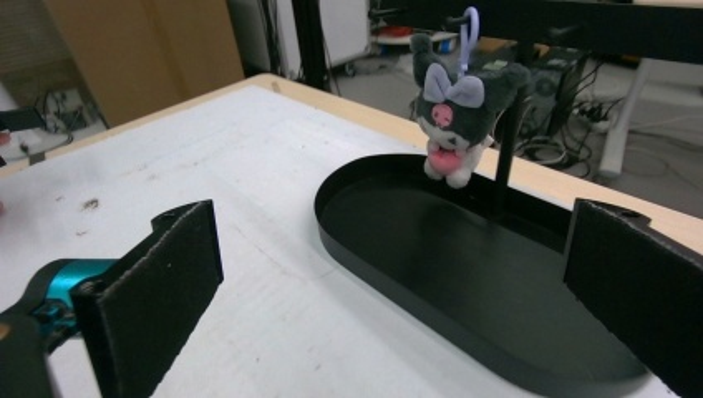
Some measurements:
<question>What's the z-distance of pixel (294, 70) from the camera?</question>
<answer>1.97 m</answer>
<question>What's the z-distance of pixel (173, 57) from the camera?</question>
<answer>1.81 m</answer>
<question>What's the z-distance of pixel (587, 135) from the camera?</question>
<answer>1.67 m</answer>
<question>What's the z-distance of pixel (206, 25) from the camera?</question>
<answer>1.84 m</answer>
<question>What's the z-distance of pixel (680, 302) from the camera?</question>
<answer>0.06 m</answer>
<question>What's the z-distance of pixel (614, 360) from the camera?</question>
<answer>0.24 m</answer>
<question>What depth does the camera see pixel (466, 116) at?</question>
<answer>0.26 m</answer>
<question>If you measured straight from pixel (680, 302) to pixel (206, 25) with a ruler, what would you get?</question>
<answer>2.15 m</answer>
